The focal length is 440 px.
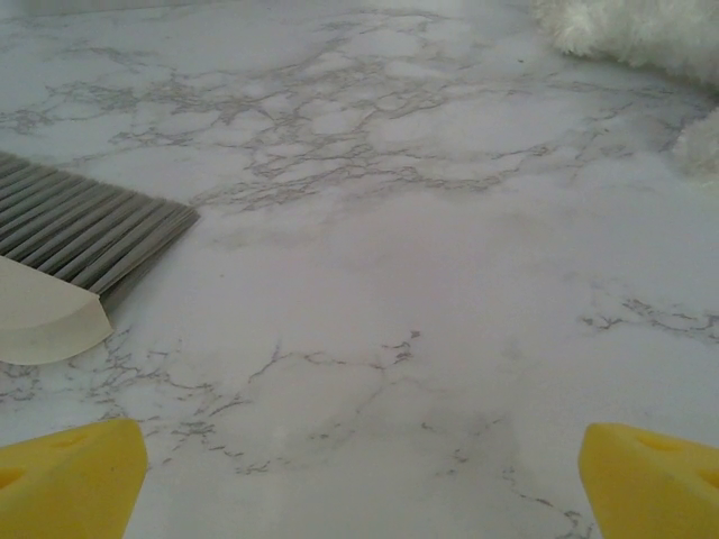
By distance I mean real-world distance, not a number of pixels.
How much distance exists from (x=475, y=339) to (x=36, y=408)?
16.7 cm

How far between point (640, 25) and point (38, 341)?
329 millimetres

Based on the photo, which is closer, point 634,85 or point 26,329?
point 26,329

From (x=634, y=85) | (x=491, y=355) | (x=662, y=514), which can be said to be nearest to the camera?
(x=662, y=514)

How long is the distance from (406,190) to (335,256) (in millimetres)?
54

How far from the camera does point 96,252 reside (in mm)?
195

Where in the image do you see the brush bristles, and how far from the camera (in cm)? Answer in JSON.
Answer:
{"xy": [90, 230], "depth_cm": 20.5}

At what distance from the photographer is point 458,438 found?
14.7 cm

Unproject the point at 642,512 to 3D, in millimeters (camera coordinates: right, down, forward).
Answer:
(48, 41, 75)

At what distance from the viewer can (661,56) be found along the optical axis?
0.813ft

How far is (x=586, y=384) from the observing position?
15.5 centimetres

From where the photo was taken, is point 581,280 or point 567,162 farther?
point 567,162

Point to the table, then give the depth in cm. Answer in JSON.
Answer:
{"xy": [448, 281], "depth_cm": 18.6}

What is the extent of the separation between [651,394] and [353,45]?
0.29 meters

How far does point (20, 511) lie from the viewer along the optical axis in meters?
0.06

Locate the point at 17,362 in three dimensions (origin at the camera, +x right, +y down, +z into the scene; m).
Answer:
(-0.130, 0.034, 0.167)

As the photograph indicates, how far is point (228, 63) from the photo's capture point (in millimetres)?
318

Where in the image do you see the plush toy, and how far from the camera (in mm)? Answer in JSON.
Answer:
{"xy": [630, 28], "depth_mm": 247}

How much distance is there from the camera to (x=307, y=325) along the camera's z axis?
178 mm

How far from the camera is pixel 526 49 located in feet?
0.98
